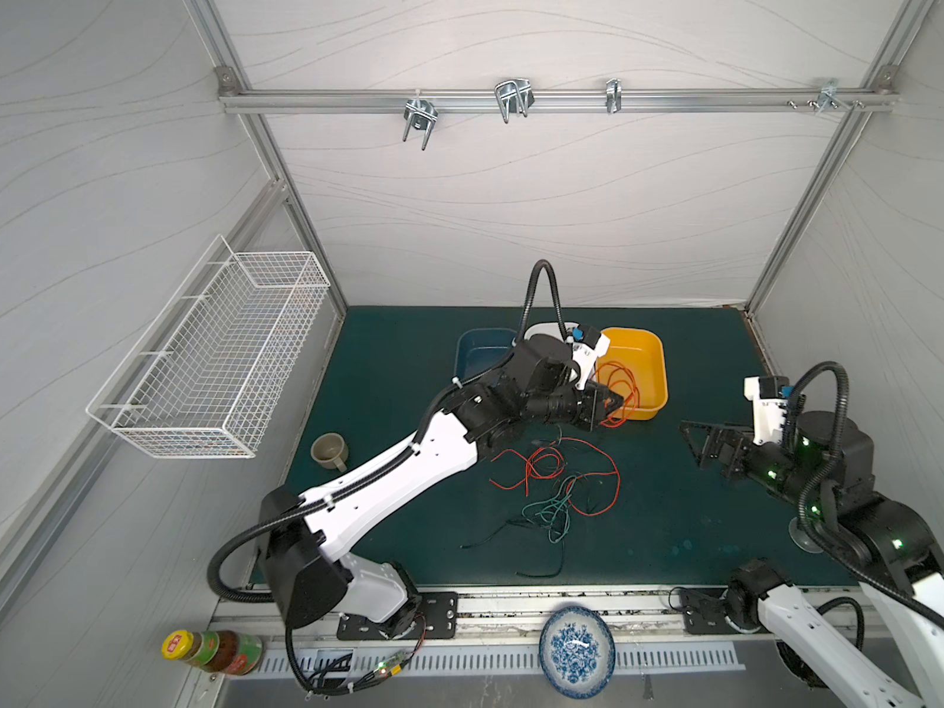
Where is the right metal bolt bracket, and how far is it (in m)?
(829, 96), 0.781 m
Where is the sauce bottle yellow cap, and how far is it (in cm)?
(222, 651), 61.9 cm
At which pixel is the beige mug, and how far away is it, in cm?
(328, 450), 93.0 cm
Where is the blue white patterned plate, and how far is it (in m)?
(578, 654), 0.709 m
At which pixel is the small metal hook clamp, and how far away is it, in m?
(613, 100), 0.795 m
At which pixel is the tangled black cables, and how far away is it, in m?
(523, 518), 0.855 m
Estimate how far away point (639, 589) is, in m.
0.784
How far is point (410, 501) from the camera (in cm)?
48.0
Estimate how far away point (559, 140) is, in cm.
90.0
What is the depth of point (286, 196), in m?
0.950
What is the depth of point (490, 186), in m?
0.963
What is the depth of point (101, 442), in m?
0.530
